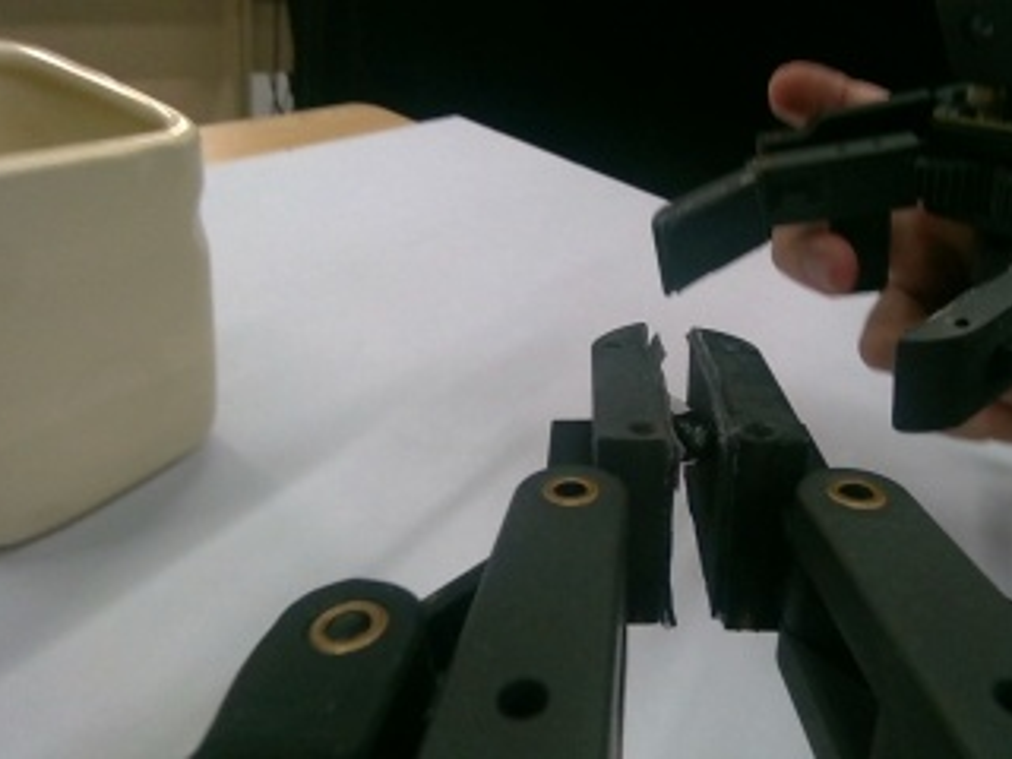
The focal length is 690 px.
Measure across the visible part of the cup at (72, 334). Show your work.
True size ≈ 12.7 cm
Edge pixels: (72, 64), (72, 517)
Apparent size = 517 - 64 = 453 px
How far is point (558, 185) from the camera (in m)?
0.533
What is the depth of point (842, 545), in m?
0.065
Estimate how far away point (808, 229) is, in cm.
20.9
